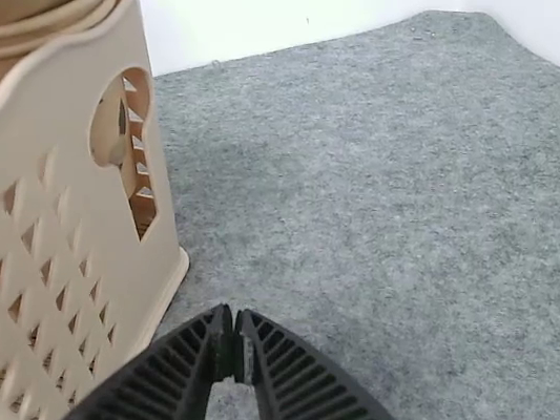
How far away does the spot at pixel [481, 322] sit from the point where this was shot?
25.2 cm
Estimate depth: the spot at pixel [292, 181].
34.2 cm
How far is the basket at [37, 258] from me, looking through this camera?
15.3 cm
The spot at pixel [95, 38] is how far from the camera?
15.6 cm
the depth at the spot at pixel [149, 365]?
9.8 cm
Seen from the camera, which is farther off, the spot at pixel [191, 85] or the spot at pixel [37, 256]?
the spot at pixel [191, 85]
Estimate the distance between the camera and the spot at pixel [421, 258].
28.6 cm
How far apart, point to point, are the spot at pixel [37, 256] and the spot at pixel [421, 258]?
21.2 cm
